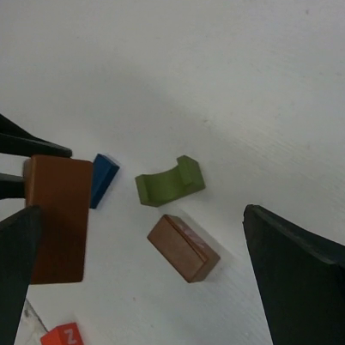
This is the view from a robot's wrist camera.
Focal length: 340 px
side shift to align with the orange-red cube @ 62,340	left: 8.9 centimetres
claw tip to the olive green arch @ 169,182 distance	19.0 centimetres
fingertips to the blue block @ 103,178	24.1 centimetres
gripper advance to level with the brown block @ 183,247	5.1 centimetres
